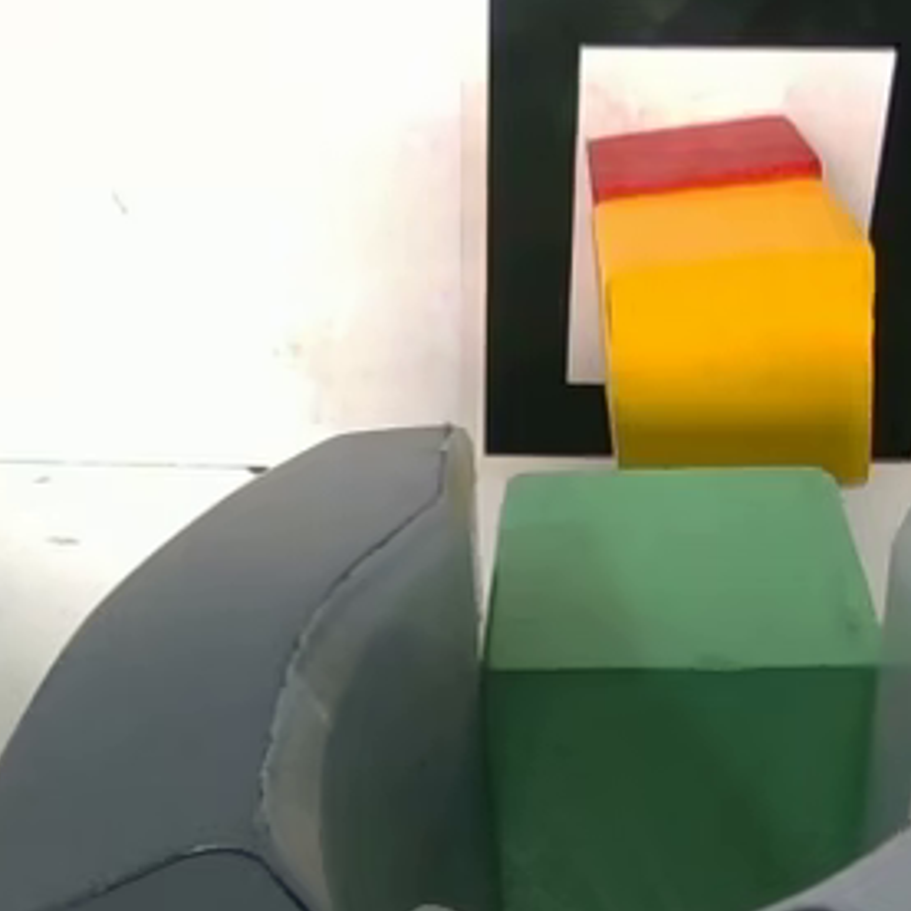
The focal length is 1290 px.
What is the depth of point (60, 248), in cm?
27.1
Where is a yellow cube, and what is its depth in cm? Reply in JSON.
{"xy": [738, 291], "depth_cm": 18.7}
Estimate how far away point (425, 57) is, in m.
0.25
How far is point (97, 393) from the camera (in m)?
0.29
